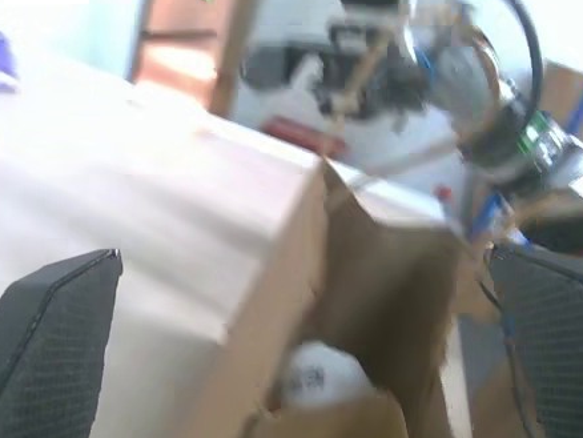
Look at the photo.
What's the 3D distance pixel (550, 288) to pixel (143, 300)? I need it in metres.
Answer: 0.317 metres.
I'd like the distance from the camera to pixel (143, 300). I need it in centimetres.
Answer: 36.2 centimetres.
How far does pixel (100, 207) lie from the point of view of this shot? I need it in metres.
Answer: 0.460 metres.
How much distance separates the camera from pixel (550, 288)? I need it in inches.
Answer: 3.3 inches.
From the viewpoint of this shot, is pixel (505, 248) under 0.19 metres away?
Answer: Yes.
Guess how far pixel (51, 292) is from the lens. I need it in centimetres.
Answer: 7.1 centimetres.
